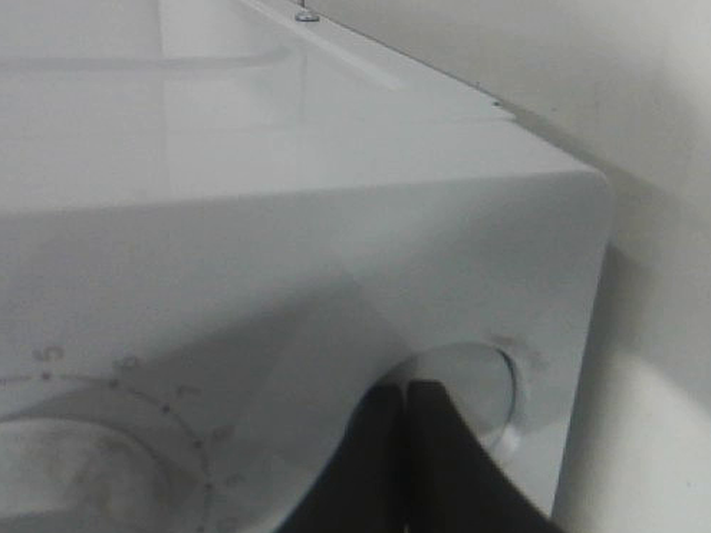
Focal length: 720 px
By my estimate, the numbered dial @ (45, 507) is 84 millimeters from the camera.
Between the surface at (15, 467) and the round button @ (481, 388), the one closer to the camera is the surface at (15, 467).
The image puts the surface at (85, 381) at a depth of 96 millimeters.
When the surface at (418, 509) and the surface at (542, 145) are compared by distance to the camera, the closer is the surface at (418, 509).
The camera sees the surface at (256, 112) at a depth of 131 millimeters.
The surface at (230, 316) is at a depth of 99 millimeters.
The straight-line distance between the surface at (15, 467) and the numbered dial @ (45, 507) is 7 millimeters.
